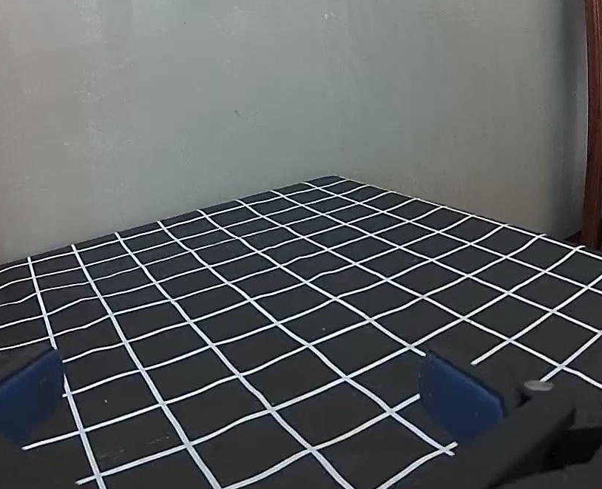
sensor-to-point at (124, 271) distance: 17.5 inches
line length the point at (43, 95) to the point at (271, 215): 10.1 inches
the point at (302, 436)-the point at (496, 179) closer to camera: the point at (302, 436)
the point at (131, 97) depth from viewpoint: 20.8 inches
